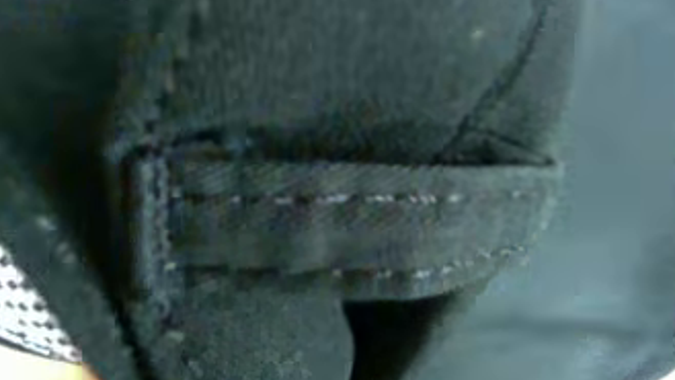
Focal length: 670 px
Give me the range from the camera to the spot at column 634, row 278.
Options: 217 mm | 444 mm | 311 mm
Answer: 444 mm
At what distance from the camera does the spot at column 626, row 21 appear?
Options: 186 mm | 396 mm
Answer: 396 mm
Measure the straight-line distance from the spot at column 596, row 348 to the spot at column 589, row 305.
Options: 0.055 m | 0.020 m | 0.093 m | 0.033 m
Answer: 0.033 m
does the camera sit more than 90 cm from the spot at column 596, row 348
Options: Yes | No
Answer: No
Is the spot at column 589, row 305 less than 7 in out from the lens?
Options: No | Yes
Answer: No
